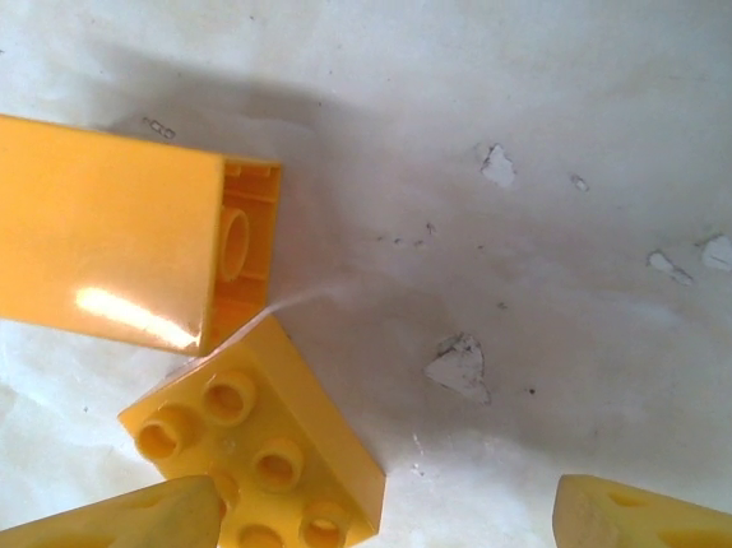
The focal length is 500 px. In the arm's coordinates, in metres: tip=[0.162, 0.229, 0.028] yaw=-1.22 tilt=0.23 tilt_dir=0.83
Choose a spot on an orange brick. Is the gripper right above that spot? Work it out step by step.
Orange brick: at (262, 472)
Going straight down, the gripper lands at: (395, 441)
Error right in the image ≈ -0.024 m
Error up in the image ≈ 0.004 m
Image right, in the arm's axes = (cos(yaw), sin(yaw)) = (cos(-1.22), sin(-1.22)) = (0.344, -0.939)
Image up, in the arm's axes = (-sin(yaw), cos(yaw)) = (0.939, 0.344)
Move = error right * image right + error up * image up = -0.024 * (0.344, -0.939) + 0.004 * (0.939, 0.344) = (-0.004, 0.024) m
Goal = tip + move = (0.162, 0.229) + (-0.004, 0.024) = (0.158, 0.253) m
Distance to move = sqrt((-0.004)^2 + 0.024^2) = 0.024 m
Lined up (within 0.02 m)? 0.024 >= 0.02, so no
